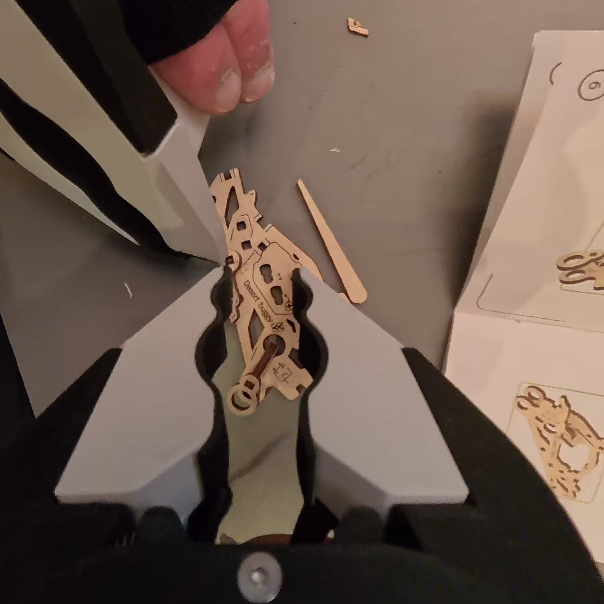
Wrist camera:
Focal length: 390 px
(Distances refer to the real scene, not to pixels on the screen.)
(1) Distance of the point at (x=41, y=185) relative to the point at (x=302, y=103)?
Solution: Around 12.3cm
(2) How far away does the point at (x=537, y=452) sit from the point where this was shot?
Solution: Around 15.8cm
(3) how far away is the point at (x=41, y=185) from the camera in this shot
Solution: Around 16.8cm
(4) At what distance from the camera does the point at (x=535, y=179) appear?
Solution: Around 11.5cm
